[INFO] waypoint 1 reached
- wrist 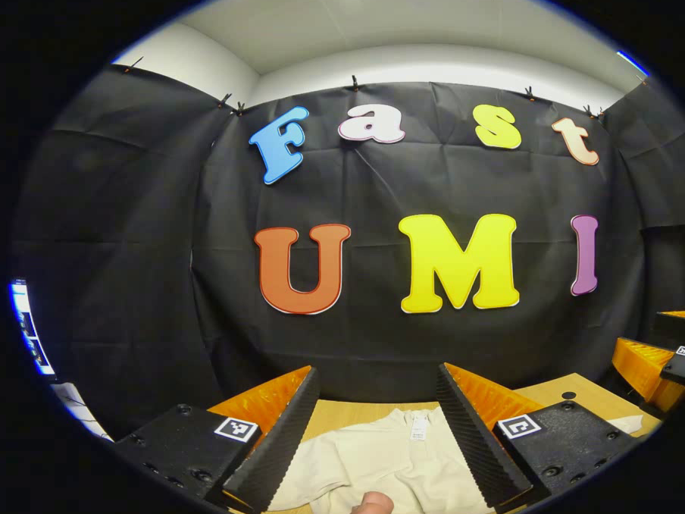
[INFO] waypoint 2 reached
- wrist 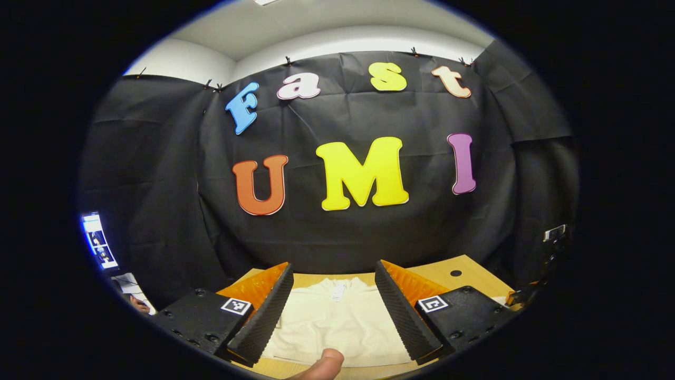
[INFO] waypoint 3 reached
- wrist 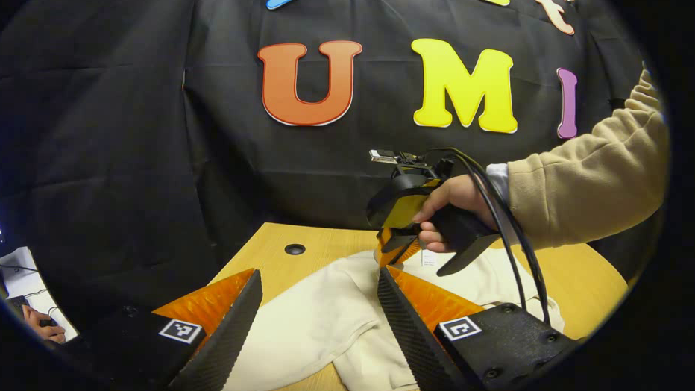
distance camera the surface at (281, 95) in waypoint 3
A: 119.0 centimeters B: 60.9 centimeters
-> B
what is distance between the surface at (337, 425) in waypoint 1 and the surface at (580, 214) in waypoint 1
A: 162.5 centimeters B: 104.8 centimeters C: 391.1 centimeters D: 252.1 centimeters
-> B
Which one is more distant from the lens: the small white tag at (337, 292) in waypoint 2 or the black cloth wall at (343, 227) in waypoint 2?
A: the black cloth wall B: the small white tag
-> A
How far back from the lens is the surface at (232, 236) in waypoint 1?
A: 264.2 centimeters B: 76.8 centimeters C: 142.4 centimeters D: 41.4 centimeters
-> B
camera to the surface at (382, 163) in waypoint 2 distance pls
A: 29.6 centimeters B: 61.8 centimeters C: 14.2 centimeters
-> B
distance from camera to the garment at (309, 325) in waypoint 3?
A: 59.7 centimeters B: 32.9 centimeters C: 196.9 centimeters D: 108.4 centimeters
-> B
